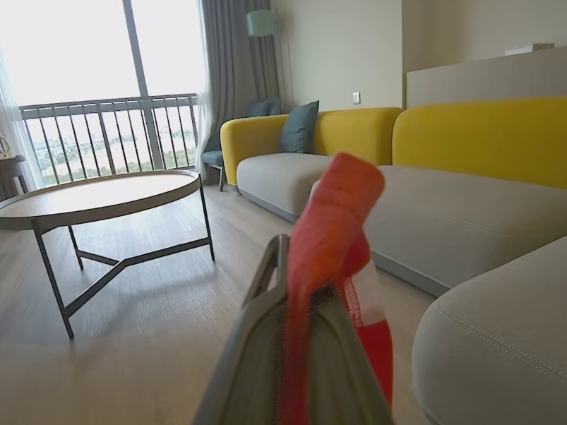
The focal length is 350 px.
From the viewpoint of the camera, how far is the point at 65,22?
2.863m

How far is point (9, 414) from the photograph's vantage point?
3.117 ft

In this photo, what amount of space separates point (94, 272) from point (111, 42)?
2312 millimetres

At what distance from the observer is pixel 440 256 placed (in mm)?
1080

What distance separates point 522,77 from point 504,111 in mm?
269

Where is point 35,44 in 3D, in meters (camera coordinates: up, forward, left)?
(1.362, 2.803, 2.011)

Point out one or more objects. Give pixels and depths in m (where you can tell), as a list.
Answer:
- grey seat (559, 368): 0.446 m
- red clothing (326, 241)
- yellow-backed sofa (488, 142): 1.400 m
- round table (98, 199): 1.254 m

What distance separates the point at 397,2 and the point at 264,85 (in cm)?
174.1

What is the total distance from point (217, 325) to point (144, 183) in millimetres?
663

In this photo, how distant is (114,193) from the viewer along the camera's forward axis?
1.322m

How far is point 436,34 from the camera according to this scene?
6.955ft

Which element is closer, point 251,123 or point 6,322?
point 6,322

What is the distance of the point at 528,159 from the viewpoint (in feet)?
4.132

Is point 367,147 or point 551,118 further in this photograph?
point 367,147

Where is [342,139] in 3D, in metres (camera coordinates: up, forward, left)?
(0.502, 2.327, -0.397)

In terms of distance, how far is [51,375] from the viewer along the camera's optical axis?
3.535ft

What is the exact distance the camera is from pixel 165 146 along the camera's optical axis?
3.515m

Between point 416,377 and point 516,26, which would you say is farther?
point 516,26
